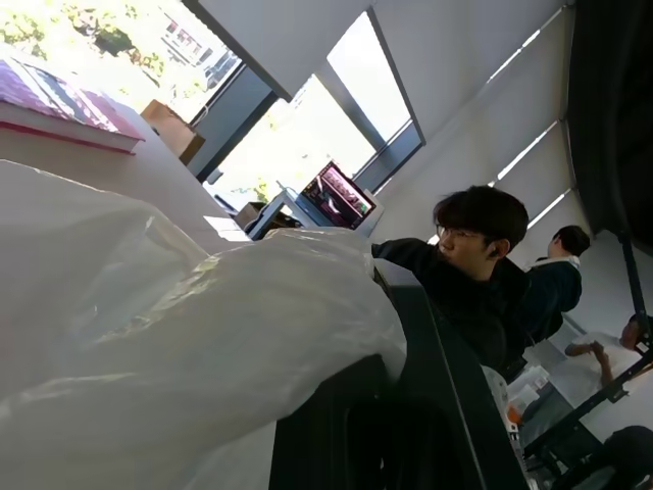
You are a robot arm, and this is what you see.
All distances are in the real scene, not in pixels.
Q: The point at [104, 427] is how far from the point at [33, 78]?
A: 637 mm
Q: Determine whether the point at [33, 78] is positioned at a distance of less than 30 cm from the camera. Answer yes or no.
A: No
